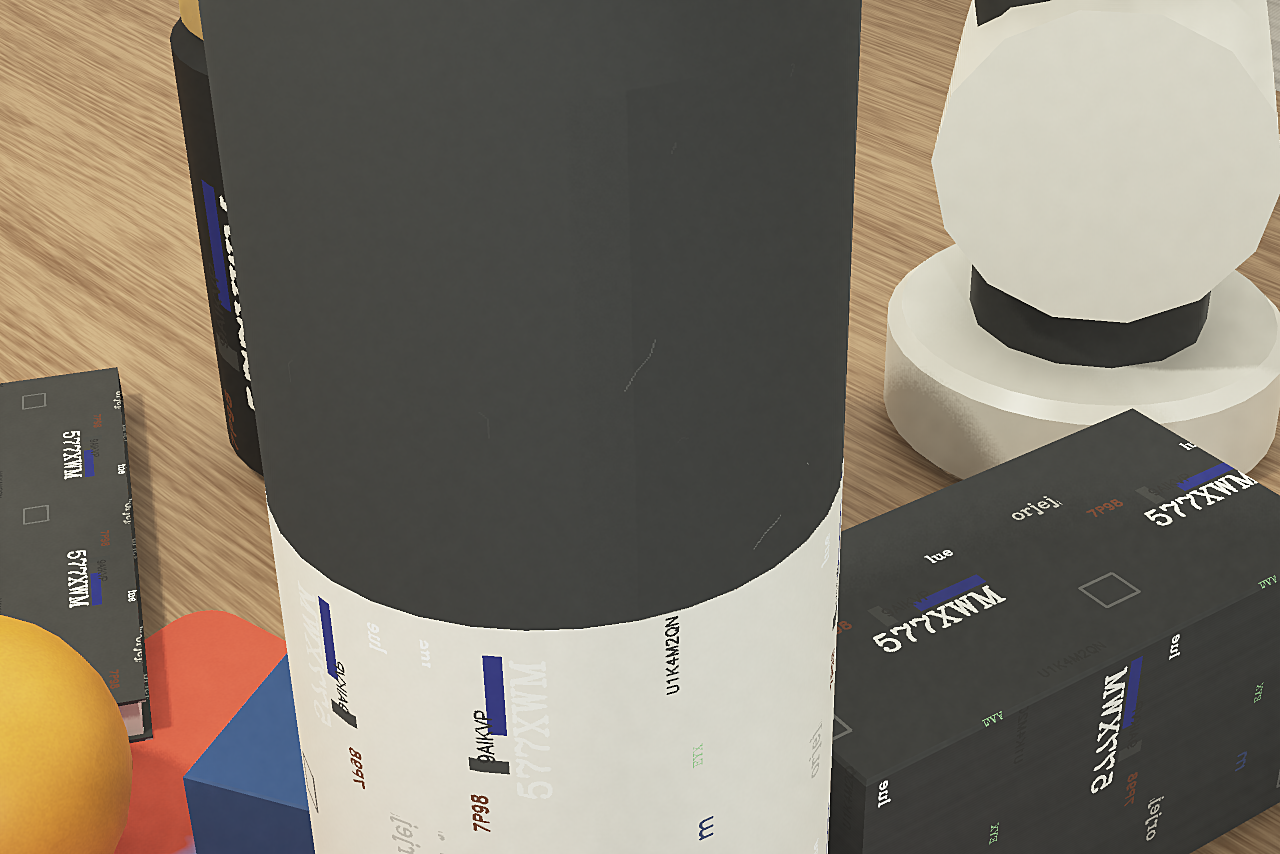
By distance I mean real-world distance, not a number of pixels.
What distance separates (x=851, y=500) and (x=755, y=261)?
0.33 metres

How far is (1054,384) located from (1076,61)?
3.74 inches

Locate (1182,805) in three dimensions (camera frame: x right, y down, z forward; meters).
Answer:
(0.117, 0.082, 0.447)

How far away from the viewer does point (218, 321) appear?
573mm

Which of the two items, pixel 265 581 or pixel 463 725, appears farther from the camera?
pixel 265 581

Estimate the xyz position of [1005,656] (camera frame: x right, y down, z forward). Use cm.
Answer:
(7.2, 4.5, 40.7)

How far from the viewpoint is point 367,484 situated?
0.28m

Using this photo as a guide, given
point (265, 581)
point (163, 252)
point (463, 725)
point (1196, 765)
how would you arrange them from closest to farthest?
point (463, 725) < point (1196, 765) < point (265, 581) < point (163, 252)

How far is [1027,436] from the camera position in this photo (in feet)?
1.85

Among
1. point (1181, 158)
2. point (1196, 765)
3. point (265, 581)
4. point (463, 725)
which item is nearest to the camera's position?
point (463, 725)

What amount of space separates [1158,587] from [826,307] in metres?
0.17

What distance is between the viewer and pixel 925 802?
39.1 cm

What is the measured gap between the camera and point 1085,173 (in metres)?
0.53

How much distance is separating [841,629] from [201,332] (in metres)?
0.32

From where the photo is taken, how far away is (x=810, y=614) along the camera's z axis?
1.004ft

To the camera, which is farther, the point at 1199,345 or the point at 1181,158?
the point at 1199,345

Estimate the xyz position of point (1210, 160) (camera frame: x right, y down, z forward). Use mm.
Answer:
(143, -67, 520)

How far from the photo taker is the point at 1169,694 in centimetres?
42.3

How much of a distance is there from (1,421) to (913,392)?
263 millimetres

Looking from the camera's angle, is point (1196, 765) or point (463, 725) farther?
point (1196, 765)

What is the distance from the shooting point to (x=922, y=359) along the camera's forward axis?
58.4 centimetres

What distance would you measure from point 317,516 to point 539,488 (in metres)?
0.04

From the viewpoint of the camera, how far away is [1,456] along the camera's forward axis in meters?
0.58
